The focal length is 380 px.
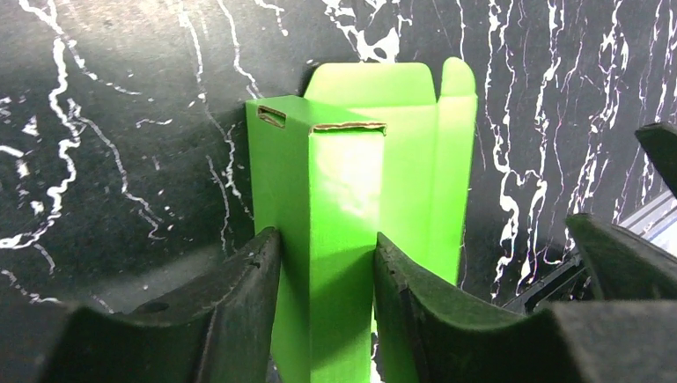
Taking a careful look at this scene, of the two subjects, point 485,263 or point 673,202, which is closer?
point 485,263

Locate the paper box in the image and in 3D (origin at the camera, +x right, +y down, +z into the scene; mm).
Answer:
[359,180], at (6, -3, 118)

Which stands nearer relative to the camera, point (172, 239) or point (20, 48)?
point (20, 48)

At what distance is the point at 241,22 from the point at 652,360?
0.168m

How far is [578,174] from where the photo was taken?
1.188 feet

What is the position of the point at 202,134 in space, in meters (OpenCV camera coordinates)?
(-0.059, -0.025, 0.164)

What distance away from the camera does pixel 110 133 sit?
0.474 feet

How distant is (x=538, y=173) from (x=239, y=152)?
10.15 inches

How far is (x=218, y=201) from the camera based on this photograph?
17.6cm

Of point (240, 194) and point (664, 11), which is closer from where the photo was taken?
point (240, 194)

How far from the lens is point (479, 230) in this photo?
11.68 inches

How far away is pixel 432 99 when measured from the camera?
0.735ft

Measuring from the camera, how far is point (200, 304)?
0.252 feet

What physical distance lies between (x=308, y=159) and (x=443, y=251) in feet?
0.607

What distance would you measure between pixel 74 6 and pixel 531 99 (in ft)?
0.933

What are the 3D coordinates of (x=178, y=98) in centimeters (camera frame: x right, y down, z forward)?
(-6.6, -3.8, 15.4)

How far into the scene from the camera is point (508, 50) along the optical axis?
0.259 m

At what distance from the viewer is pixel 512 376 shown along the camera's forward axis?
40 mm
